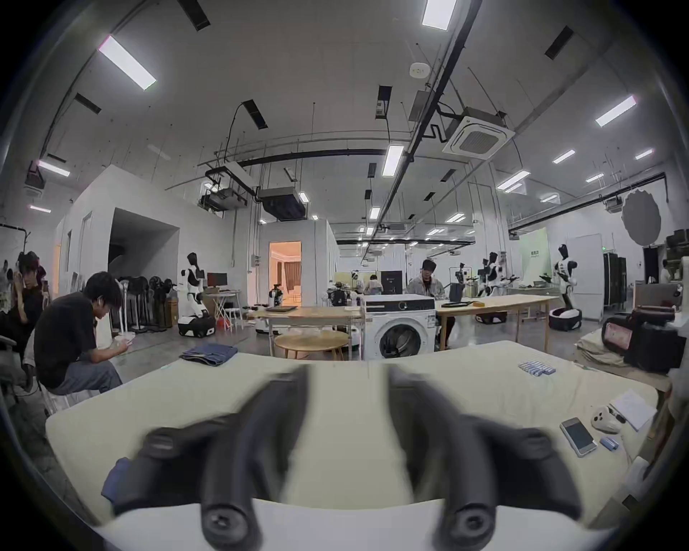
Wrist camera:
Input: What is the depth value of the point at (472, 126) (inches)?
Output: 84.9 inches.
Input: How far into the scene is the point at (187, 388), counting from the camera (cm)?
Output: 56.5 centimeters.
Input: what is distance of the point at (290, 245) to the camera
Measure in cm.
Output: 681.2 centimeters.
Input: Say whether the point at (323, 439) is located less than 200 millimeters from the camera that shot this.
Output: No.
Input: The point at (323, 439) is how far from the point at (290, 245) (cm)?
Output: 678.7 centimeters.
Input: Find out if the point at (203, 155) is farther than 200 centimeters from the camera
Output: Yes.
